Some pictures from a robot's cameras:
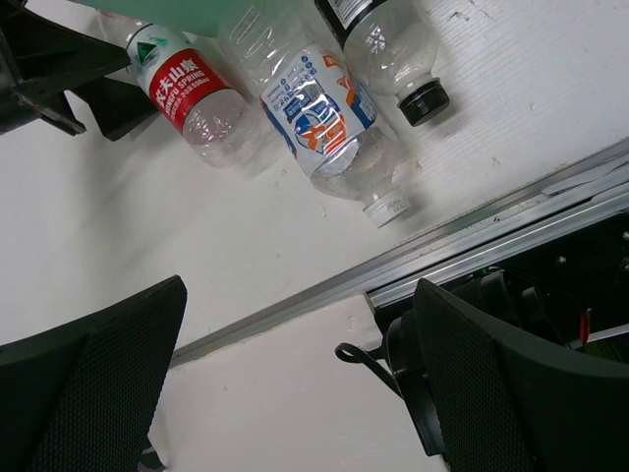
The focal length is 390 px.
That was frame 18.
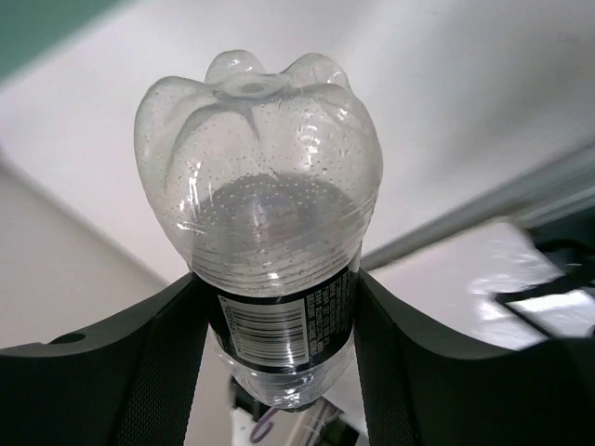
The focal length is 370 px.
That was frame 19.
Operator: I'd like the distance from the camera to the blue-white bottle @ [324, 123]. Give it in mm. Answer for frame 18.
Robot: 260 millimeters
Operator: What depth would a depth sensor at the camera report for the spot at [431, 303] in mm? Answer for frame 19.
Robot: 354 millimeters
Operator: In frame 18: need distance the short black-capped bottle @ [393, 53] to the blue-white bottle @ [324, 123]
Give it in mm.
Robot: 61 millimeters
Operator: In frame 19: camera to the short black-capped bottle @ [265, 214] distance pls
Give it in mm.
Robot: 96 millimeters
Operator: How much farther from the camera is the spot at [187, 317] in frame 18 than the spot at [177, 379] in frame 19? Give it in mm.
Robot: 361 millimeters
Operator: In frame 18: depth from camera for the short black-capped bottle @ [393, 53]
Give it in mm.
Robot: 240 millimeters
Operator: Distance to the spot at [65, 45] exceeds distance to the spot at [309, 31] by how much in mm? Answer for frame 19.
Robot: 129 millimeters
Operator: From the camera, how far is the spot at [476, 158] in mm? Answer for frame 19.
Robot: 220 millimeters
